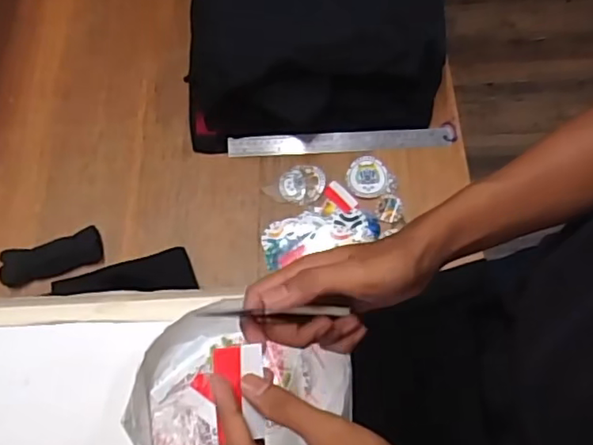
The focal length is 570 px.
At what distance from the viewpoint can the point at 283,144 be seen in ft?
2.725

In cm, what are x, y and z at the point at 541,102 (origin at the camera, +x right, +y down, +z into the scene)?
(79.9, -39.0, 176.9)

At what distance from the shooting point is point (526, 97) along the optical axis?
1.758m

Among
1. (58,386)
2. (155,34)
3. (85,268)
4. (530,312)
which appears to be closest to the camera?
(530,312)

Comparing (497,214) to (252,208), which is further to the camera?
(252,208)

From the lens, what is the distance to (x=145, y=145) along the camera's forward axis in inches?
33.41

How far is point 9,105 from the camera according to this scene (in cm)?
89.6

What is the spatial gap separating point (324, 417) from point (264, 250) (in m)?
0.440

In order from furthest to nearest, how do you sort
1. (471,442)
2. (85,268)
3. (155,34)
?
(155,34) > (85,268) > (471,442)

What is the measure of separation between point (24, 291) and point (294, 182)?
378 millimetres

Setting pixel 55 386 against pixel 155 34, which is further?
pixel 155 34

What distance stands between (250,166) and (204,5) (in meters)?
0.275

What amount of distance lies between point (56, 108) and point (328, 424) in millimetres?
721

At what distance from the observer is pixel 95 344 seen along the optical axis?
22.49 inches

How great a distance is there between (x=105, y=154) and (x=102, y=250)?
0.153m

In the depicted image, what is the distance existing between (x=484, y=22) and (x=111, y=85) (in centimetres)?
138.1

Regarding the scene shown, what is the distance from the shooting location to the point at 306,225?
78.9 centimetres

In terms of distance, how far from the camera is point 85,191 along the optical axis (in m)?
0.826

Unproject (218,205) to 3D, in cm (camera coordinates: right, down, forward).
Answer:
(-10.6, -2.5, 80.4)

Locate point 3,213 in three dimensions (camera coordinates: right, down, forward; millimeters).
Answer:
(-396, -14, 809)

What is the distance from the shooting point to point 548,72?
1.777 meters

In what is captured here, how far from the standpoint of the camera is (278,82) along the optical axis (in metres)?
0.730

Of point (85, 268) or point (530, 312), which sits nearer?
point (530, 312)
